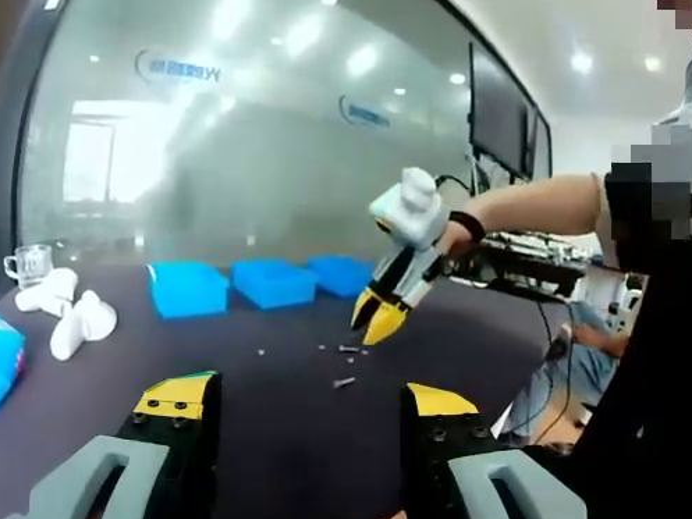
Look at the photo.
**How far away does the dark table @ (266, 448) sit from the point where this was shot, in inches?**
approximately 7.0 in

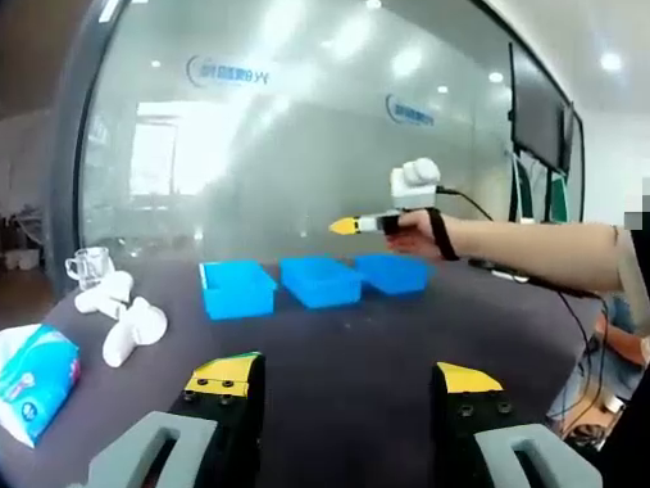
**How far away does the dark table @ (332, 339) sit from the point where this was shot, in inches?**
approximately 14.1 in

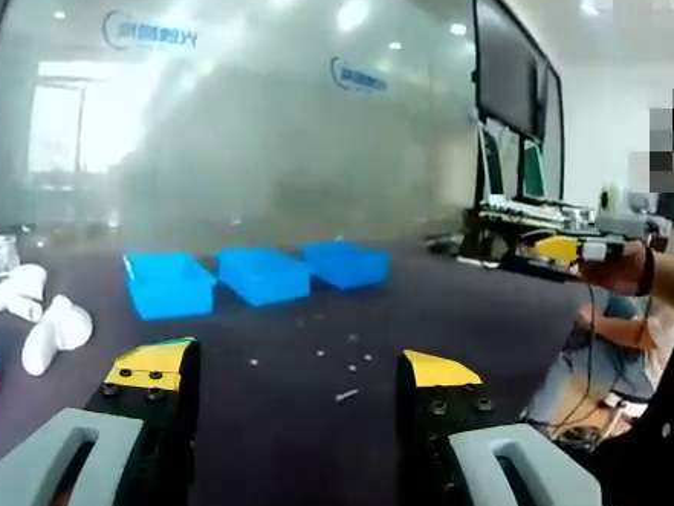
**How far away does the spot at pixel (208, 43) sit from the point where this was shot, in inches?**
approximately 24.0 in

